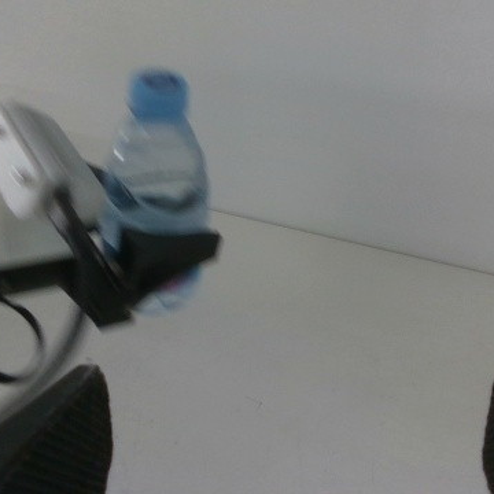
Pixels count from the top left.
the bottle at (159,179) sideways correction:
6.2 cm to the left
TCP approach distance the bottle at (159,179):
21.5 cm
